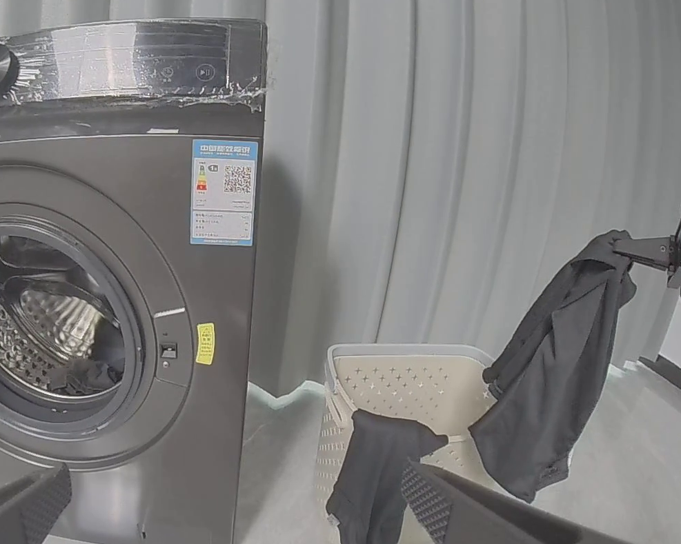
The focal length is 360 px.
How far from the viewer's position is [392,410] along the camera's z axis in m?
0.821

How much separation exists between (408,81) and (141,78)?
0.768 meters

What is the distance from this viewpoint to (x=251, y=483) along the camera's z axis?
73.4 cm

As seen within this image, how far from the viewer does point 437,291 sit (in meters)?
1.131

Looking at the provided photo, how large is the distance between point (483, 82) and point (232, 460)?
115.0cm

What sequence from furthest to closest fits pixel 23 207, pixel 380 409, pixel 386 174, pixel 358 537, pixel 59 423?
pixel 386 174
pixel 380 409
pixel 358 537
pixel 59 423
pixel 23 207

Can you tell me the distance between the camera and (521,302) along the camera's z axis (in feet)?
4.070

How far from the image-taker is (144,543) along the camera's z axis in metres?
0.476

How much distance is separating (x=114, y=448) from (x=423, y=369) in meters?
0.642

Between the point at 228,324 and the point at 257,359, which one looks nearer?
the point at 228,324

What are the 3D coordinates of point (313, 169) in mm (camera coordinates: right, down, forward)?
(-60, -254, 888)

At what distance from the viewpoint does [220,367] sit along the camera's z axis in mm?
408

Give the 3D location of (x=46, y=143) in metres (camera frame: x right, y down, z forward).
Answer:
(-0.294, -0.142, 0.277)

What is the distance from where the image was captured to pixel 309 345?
1061 millimetres

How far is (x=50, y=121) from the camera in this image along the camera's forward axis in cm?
27.1

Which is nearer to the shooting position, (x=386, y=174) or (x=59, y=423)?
(x=59, y=423)

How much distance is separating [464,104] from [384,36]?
11.06 inches

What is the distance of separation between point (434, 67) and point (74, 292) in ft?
3.489

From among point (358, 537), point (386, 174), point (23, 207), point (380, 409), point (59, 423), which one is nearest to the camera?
point (23, 207)

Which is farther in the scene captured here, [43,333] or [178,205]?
[43,333]

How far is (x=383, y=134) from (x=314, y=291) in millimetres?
464

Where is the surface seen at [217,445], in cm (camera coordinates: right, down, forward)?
(-15.9, 24.2, 44.3)

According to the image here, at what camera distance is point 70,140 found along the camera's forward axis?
285mm
